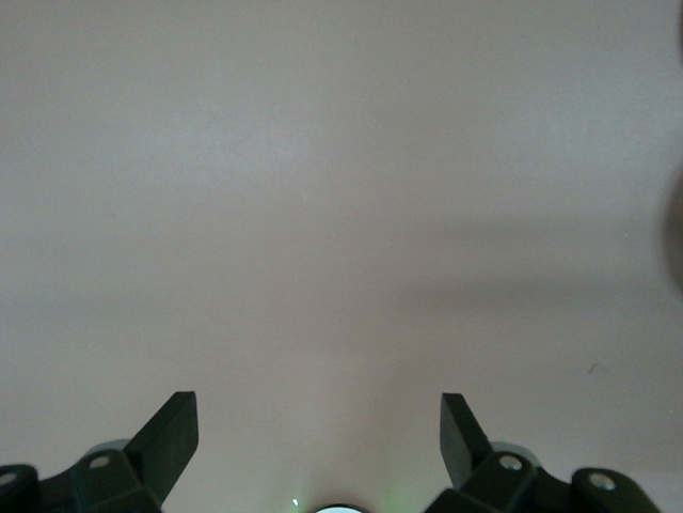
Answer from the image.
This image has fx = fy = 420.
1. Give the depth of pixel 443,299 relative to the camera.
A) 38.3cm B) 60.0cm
B
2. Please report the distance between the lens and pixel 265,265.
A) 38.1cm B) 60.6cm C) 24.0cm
B
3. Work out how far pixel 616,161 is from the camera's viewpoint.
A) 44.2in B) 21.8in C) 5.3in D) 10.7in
B
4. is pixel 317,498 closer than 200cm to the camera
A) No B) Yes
B
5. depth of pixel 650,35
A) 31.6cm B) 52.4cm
B
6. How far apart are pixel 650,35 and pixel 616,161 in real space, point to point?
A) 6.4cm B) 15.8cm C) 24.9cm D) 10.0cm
B
